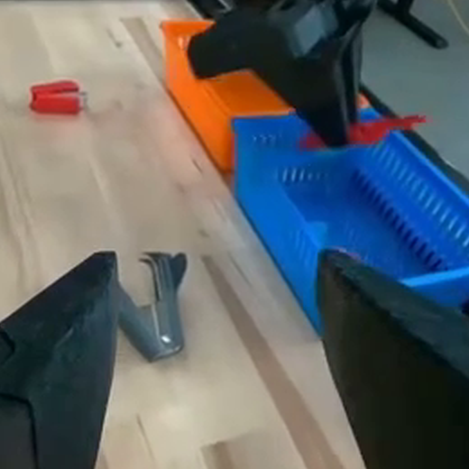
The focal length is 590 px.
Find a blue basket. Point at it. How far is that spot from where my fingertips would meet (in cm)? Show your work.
Where the fingertips would meet: at (227, 273), depth ≈ 10.9 cm
Blue basket: at (365, 201), depth ≈ 40.9 cm
Forward = object depth − fingertip depth = 40.9 − 10.9 = 30.0 cm
Right of the fingertips ≈ 12.6 cm
Down from the fingertips ≈ 0.1 cm
Distance = √(forward² + right² + down²) = √(30.0² + 12.6² + 0.1²) = 32.5 cm
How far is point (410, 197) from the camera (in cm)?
37.5
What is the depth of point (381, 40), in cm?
298.0
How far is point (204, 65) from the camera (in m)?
0.27
